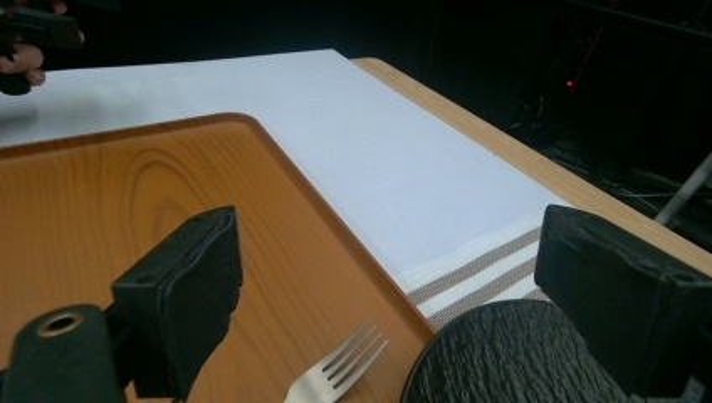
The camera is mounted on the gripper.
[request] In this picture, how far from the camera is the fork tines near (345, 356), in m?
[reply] 0.223 m
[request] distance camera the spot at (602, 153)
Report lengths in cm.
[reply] 152.3 cm
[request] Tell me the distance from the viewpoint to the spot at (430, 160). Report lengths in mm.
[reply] 417 mm
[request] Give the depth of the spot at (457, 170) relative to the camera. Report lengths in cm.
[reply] 40.9 cm
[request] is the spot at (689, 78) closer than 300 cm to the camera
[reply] yes
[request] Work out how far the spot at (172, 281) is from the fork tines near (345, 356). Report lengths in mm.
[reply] 182 mm
